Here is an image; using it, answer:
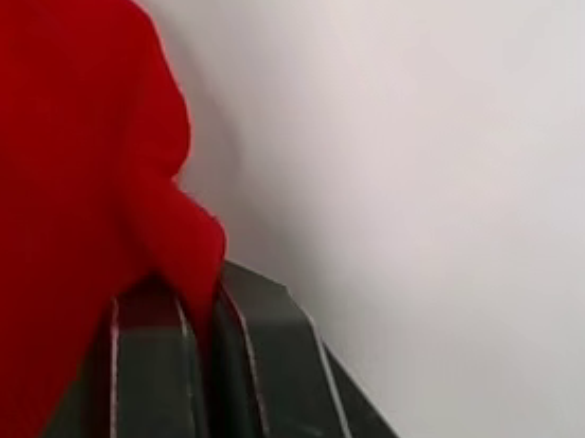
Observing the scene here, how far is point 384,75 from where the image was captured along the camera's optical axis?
0.102m

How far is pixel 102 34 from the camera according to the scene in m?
0.095

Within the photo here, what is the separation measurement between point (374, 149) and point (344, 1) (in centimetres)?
1.8

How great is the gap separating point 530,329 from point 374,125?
0.096 ft

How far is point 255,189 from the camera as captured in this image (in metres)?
0.099

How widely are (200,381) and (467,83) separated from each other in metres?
0.052

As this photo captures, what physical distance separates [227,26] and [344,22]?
14 mm

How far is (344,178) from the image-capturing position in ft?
0.330

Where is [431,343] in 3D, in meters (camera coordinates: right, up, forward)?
(0.016, -0.014, 0.100)

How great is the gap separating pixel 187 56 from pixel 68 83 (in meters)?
0.015

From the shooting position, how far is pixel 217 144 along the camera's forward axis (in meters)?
0.100

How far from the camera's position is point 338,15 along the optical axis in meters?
0.102

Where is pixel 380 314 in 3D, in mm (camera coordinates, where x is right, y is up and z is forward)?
(10, -11, 100)

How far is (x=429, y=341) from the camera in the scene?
0.329 ft

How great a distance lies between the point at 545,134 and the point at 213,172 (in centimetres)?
3.9

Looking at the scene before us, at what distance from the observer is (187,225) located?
0.089 meters

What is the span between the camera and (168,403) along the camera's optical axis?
65 mm

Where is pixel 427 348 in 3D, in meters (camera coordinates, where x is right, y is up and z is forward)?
(0.015, -0.015, 0.100)
